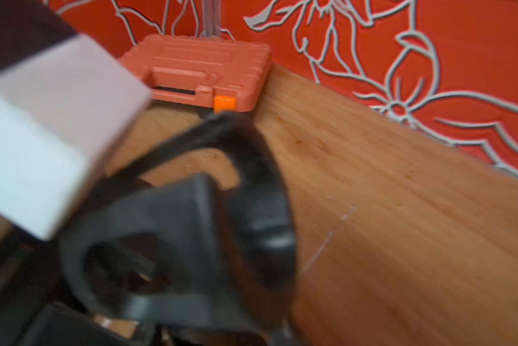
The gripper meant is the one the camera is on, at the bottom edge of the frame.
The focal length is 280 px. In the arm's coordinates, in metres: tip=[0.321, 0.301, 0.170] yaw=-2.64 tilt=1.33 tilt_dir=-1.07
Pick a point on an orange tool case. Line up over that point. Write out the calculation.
Orange tool case: at (194, 72)
Where the gripper would land: (219, 323)
Gap right in the image: about -0.044 m
Gap up in the image: about 0.406 m
Image right, in the arm's axes = (cos(yaw), sin(yaw)) = (cos(-2.64), sin(-2.64)) = (-0.877, -0.481)
Image up, in the arm's axes = (-sin(yaw), cos(yaw)) = (0.481, -0.877)
Move = gap right * image right + gap up * image up = -0.044 * (-0.877, -0.481) + 0.406 * (0.481, -0.877) = (0.234, -0.335) m
Target = tip + move = (0.321, 0.301) + (0.234, -0.335) = (0.555, -0.034) m
Length of the move = sqrt(0.234^2 + (-0.335)^2) = 0.409 m
Lined up to begin with (within 0.02 m)? 0.409 >= 0.02, so no
